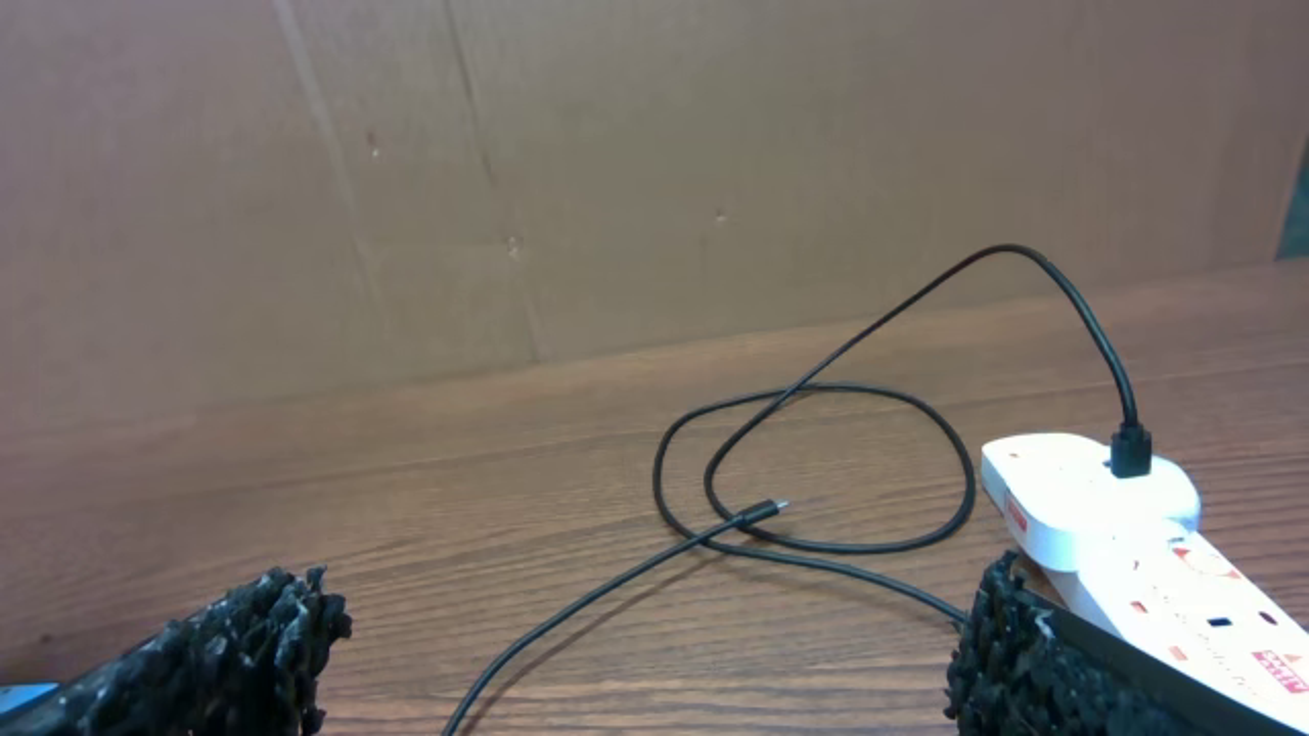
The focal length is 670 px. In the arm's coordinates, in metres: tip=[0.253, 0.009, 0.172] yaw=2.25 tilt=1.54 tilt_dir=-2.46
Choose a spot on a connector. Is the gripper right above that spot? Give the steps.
Connector: pixel (1130, 448)
Where the gripper would land: below the picture
Gap right in the picture ≈ 0.181 m
Gap up in the picture ≈ 0.159 m
Picture right, in the arm's axes = (cos(yaw), sin(yaw)) = (cos(2.25), sin(2.25)) = (-0.628, 0.778)
Picture up, in the arm's axes = (-sin(yaw), cos(yaw)) = (-0.778, -0.628)
Move = gap right × picture right + gap up × picture up = 0.181 × (-0.628, 0.778) + 0.159 × (-0.778, -0.628) = (-0.237, 0.041) m
Goal = tip + move = (0.253, 0.009) + (-0.237, 0.041) = (0.016, 0.050) m
Length of the move = √((-0.237)² + 0.041²) = 0.241 m
Lined up (within 0.02 m)? 0.241 ≥ 0.02, so no
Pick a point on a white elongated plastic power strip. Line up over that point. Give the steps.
White elongated plastic power strip: pixel (1148, 581)
Where the gripper would land: below the picture
Gap right in the picture ≈ 0.176 m
Gap up in the picture ≈ 0.130 m
Picture right, in the arm's axes = (cos(yaw), sin(yaw)) = (cos(2.25), sin(2.25)) = (-0.628, 0.778)
Picture up, in the arm's axes = (-sin(yaw), cos(yaw)) = (-0.778, -0.628)
Move = gap right × picture right + gap up × picture up = 0.176 × (-0.628, 0.778) + 0.130 × (-0.778, -0.628) = (-0.212, 0.055) m
Goal = tip + move = (0.253, 0.009) + (-0.212, 0.055) = (0.041, 0.064) m
Length of the move = √((-0.212)² + 0.055²) = 0.219 m
Lined up before moving (within 0.02 m)? 0.219 ≥ 0.02, so no
